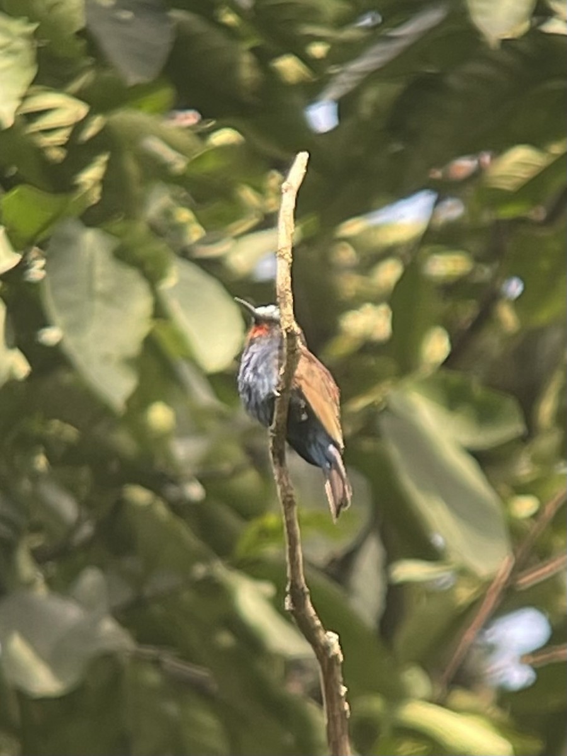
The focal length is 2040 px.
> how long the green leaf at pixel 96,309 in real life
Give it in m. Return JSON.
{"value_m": 0.14}
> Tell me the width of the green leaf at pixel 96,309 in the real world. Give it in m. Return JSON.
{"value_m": 0.08}
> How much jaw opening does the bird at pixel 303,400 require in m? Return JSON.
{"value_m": 0.06}
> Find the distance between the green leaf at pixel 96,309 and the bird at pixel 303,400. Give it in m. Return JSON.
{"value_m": 0.24}
